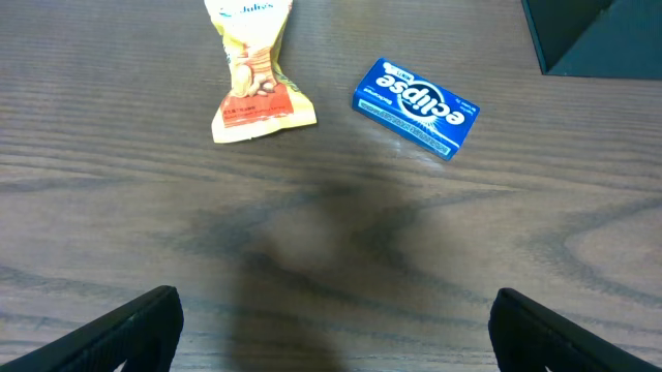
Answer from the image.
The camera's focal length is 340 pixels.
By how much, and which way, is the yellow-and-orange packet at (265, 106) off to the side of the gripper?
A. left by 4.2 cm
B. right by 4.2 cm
A

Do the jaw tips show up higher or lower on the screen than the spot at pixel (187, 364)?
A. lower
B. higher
B

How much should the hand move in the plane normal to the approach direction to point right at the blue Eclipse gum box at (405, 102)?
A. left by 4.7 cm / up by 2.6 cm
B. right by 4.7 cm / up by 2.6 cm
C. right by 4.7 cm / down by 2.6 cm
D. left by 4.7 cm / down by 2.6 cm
B

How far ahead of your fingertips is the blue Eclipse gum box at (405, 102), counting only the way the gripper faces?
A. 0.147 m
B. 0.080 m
A

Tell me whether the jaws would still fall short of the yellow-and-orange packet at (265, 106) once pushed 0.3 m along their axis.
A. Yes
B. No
B

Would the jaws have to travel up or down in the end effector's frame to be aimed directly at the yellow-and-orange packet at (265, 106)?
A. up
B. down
A

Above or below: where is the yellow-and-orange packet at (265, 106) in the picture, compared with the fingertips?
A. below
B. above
B

